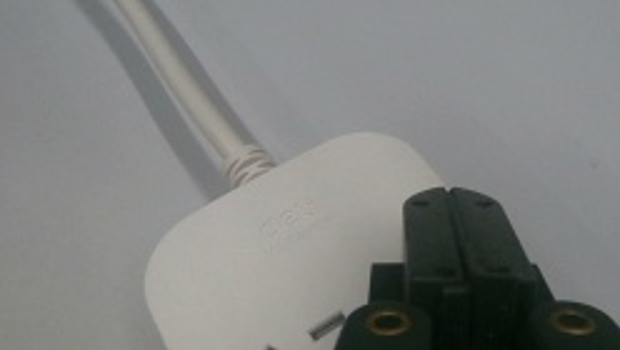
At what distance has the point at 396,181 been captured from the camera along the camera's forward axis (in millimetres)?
123

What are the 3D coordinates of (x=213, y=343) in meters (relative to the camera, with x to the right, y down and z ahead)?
(-0.018, 0.033, 0.108)

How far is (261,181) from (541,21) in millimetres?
126

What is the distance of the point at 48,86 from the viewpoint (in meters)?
0.199

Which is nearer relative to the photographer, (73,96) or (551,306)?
(551,306)

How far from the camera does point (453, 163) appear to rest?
0.527 feet

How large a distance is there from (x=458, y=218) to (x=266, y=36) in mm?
134

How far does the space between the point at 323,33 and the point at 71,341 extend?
4.92 inches

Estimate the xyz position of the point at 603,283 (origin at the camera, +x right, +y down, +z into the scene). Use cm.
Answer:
(7.8, 2.9, 13.3)

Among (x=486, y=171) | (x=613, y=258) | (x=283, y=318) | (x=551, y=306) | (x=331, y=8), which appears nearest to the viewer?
(x=551, y=306)

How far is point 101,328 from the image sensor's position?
14.7 centimetres

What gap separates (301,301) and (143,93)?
110mm

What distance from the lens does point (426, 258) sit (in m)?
0.075

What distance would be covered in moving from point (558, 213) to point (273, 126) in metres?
0.091

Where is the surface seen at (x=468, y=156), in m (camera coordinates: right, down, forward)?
(0.049, -0.006, 0.161)

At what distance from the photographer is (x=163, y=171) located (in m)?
0.172

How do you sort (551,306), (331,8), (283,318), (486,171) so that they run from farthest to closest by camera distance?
(331,8), (486,171), (283,318), (551,306)

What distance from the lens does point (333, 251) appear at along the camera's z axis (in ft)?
0.378

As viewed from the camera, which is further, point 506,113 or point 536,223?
point 506,113

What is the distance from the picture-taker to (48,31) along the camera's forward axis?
21.4 cm

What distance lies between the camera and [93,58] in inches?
8.01

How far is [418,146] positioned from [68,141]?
110 millimetres

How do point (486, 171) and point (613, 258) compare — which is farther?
point (486, 171)
